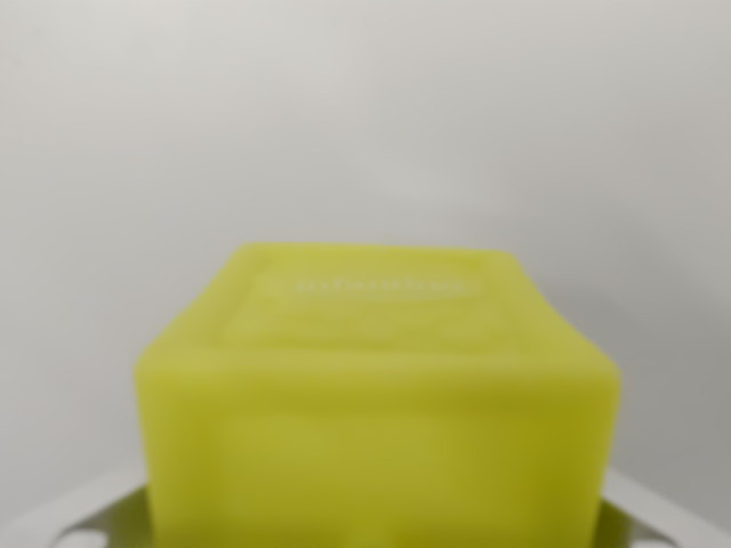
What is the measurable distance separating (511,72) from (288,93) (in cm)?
6.6

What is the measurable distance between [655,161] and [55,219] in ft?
0.616

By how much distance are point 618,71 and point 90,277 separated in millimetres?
176

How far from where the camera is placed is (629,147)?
177 millimetres

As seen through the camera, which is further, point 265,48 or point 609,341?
point 609,341

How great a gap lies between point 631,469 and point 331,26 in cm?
17.9

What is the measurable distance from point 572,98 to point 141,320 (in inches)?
6.07

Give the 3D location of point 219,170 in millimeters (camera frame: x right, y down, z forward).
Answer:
(-48, -33, 180)

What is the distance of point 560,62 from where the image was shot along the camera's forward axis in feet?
0.559

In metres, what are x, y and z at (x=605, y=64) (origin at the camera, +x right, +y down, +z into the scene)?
(0.068, -0.062, 0.170)

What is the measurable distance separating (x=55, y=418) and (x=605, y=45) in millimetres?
216

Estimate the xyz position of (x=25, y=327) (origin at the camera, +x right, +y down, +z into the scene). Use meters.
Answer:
(-0.116, 0.017, 0.195)

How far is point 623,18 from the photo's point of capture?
167mm

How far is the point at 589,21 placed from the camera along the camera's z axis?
0.167 m

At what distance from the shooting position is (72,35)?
0.171m

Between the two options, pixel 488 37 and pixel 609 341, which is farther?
pixel 609 341

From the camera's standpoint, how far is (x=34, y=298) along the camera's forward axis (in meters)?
0.192

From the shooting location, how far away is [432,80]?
17.3 cm

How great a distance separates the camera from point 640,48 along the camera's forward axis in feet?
0.555

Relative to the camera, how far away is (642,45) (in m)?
0.169
